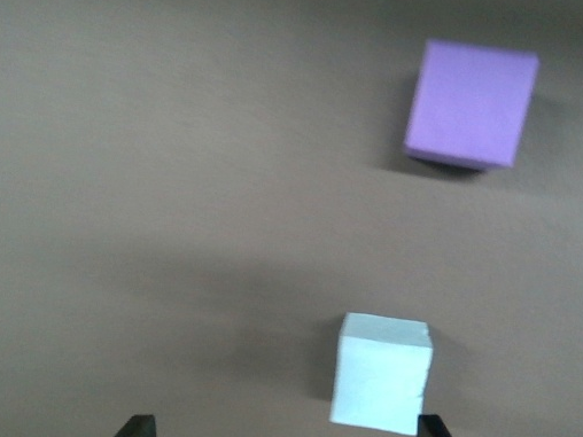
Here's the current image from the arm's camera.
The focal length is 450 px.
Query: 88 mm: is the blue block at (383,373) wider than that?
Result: no
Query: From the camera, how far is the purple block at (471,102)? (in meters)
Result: 0.255 m
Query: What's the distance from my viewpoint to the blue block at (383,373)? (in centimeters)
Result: 28.9 cm
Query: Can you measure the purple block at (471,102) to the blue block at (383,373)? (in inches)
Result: 6.8 in
